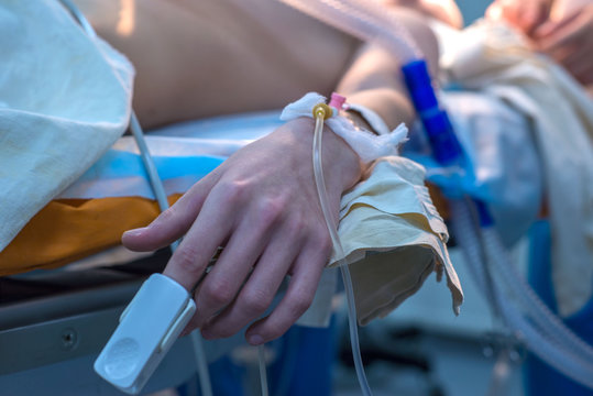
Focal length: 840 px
> What's the depth of the medical tape in this frame? [cm]
~55.5 centimetres
